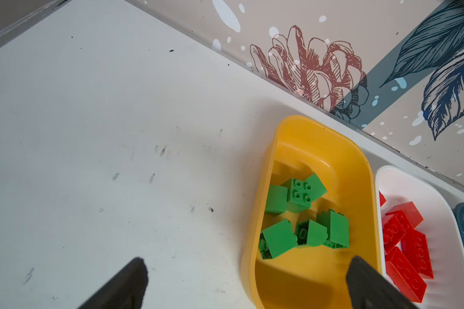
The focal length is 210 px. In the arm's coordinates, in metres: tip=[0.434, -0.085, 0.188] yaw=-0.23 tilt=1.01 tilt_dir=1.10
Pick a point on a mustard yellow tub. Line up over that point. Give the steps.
Mustard yellow tub: at (295, 286)
Going straight down, the gripper lands at: (188, 269)
Offset right in the picture ≈ 0.135 m
Offset up in the picture ≈ -0.019 m
Picture right, in the arm's axes = (cos(yaw), sin(yaw)) = (cos(-0.23), sin(-0.23)) = (0.974, -0.228)
Picture up, in the arm's axes = (-sin(yaw), cos(yaw)) = (0.228, 0.974)
Move = offset right * picture right + offset up * picture up = 0.135 * (0.974, -0.228) + (-0.019) * (0.228, 0.974) = (0.127, -0.049) m
New position = tip + move = (0.434, -0.085) + (0.127, -0.049) = (0.561, -0.134) m
Distance to move = sqrt(0.127^2 + (-0.049)^2) = 0.136 m
Lined up before the move (within 0.02 m)? 0.136 >= 0.02, so no
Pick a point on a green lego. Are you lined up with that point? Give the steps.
Green lego: at (312, 233)
Going straight down, the gripper lands at: (188, 269)
Offset right in the picture ≈ 0.147 m
Offset up in the picture ≈ 0.038 m
Picture right, in the arm's axes = (cos(yaw), sin(yaw)) = (cos(-0.23), sin(-0.23)) = (0.974, -0.228)
Picture up, in the arm's axes = (-sin(yaw), cos(yaw)) = (0.228, 0.974)
Move = offset right * picture right + offset up * picture up = 0.147 * (0.974, -0.228) + 0.038 * (0.228, 0.974) = (0.152, 0.003) m
New position = tip + move = (0.434, -0.085) + (0.152, 0.003) = (0.586, -0.082) m
Distance to move = sqrt(0.152^2 + 0.003^2) = 0.152 m
Lined up (within 0.02 m)? 0.152 >= 0.02, so no
